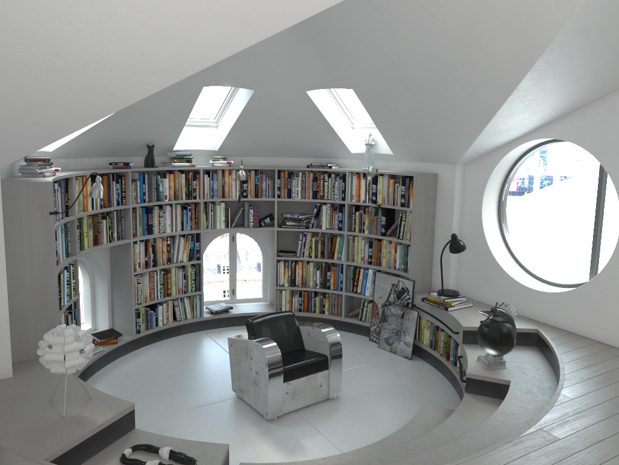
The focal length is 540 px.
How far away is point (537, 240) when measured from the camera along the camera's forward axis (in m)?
23.9

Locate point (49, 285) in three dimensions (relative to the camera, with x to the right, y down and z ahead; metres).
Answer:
(-2.00, 0.53, 4.11)

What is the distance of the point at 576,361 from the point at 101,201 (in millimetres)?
4624

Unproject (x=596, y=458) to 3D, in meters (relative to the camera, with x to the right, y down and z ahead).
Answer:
(1.59, 1.34, 2.97)

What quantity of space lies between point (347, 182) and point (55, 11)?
4.64 metres

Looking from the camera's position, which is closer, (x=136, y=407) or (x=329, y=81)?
(x=136, y=407)

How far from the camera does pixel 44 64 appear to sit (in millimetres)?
2528

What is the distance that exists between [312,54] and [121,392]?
3.70 meters

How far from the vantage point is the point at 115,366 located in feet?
18.6

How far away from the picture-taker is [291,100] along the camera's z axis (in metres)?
5.94

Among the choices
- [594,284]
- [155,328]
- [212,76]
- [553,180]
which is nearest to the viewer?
[594,284]

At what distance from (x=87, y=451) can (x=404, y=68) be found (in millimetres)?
3655

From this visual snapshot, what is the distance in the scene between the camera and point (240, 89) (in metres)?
6.07

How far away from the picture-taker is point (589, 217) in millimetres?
22680

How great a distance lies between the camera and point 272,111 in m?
6.13

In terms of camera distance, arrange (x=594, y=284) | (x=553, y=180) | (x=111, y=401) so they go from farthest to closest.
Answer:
1. (x=553, y=180)
2. (x=594, y=284)
3. (x=111, y=401)

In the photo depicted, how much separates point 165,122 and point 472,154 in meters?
3.29

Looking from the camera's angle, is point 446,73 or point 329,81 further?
point 329,81

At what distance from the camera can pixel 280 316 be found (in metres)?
5.25

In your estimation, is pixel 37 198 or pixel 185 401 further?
pixel 185 401

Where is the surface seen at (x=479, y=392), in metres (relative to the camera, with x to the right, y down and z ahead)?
(1.40, 1.45, 4.42)

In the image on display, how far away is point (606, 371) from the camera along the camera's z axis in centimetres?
411

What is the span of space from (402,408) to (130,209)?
11.4ft
